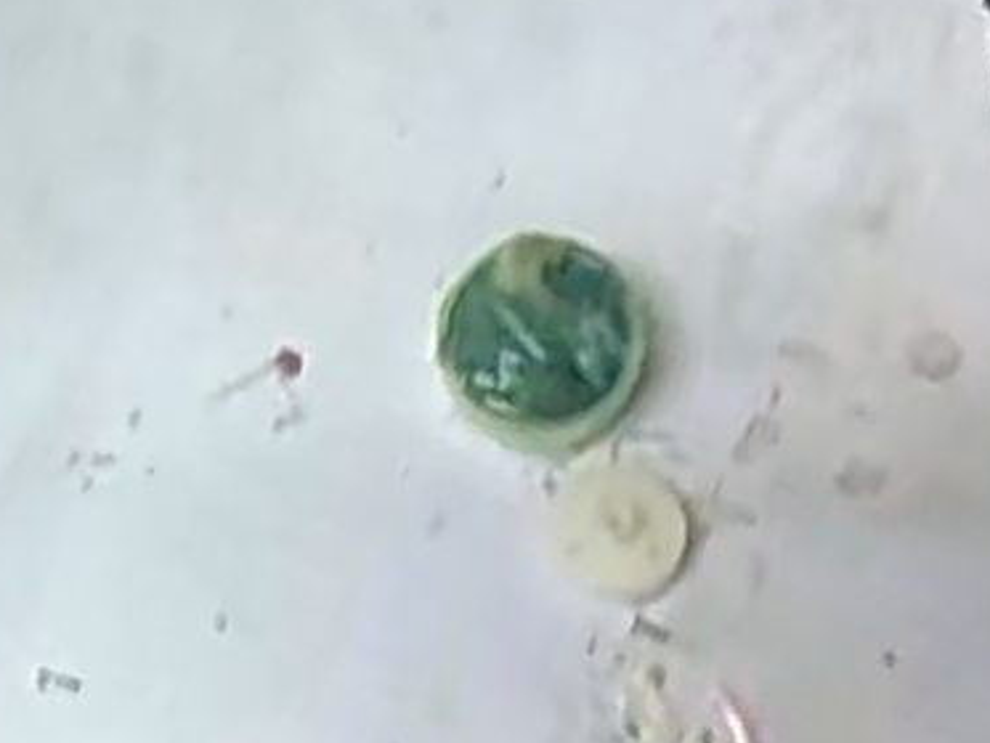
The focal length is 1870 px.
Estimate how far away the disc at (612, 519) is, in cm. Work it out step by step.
Opposite edges: (620, 455), (620, 601)
Real size ≈ 2.4 cm
Size in pixels = 601 − 455 = 146 px
Depth = focal length × real size / size in pixels = 1870 × 2.4 / 146 = 30.7 cm
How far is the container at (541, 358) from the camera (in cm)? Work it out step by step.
Opposite edges: (541, 232), (542, 457)
Real size ≈ 3.7 cm
Size in pixels = √((542 − 541)² + (457 − 232)²) = 225 px
Depth = focal length × real size / size in pixels = 1870 × 3.7 / 225 = 30.8 cm
